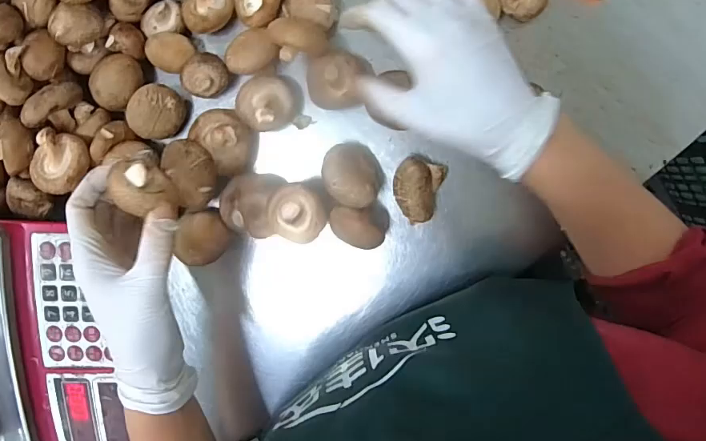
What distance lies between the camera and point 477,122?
0.913 feet

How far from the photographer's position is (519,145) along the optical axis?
27.7 centimetres

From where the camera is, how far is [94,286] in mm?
273

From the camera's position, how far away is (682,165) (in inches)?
29.65

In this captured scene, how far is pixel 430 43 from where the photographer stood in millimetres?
272

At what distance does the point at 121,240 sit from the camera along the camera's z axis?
306 mm

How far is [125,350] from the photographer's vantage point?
0.278 m

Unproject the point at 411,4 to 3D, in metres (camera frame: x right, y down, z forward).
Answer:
(0.037, -0.133, 0.282)

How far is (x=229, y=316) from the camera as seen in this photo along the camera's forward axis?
1.610 feet

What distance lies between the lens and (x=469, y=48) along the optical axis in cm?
27.1
